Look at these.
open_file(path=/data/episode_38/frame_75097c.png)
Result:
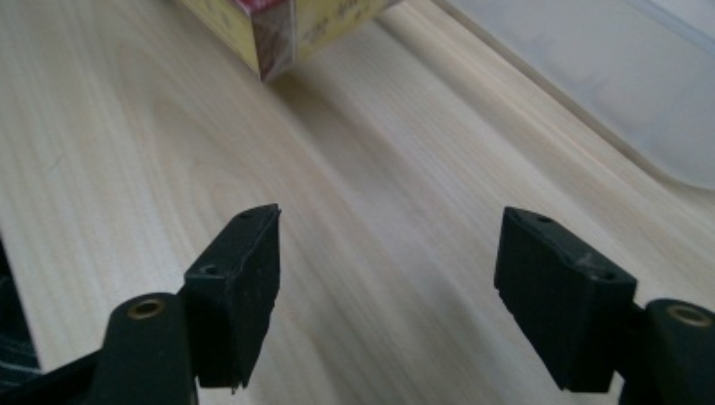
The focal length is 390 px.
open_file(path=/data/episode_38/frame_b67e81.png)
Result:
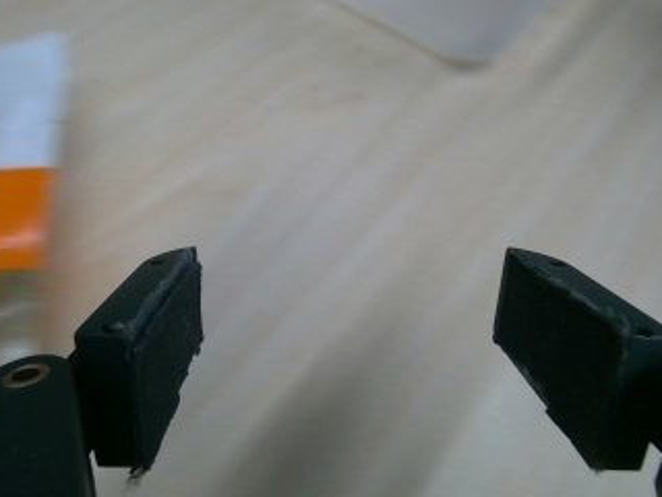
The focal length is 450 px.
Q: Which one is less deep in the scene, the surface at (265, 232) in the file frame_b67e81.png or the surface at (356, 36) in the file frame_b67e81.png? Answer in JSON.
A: {"estimate": "surface at (265, 232) in the file frame_b67e81.png"}
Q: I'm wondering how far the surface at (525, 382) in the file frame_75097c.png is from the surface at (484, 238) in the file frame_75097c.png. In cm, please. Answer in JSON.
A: {"estimate_cm": 4.7}
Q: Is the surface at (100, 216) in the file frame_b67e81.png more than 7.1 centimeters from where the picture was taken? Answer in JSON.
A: {"estimate": true}
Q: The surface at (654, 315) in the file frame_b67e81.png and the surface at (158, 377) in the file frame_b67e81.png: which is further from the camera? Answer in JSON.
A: {"estimate": "surface at (654, 315) in the file frame_b67e81.png"}
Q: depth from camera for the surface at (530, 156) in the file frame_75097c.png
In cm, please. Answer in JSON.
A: {"estimate_cm": 15.0}
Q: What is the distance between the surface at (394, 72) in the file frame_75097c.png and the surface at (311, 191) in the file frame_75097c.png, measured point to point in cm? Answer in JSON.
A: {"estimate_cm": 6.7}
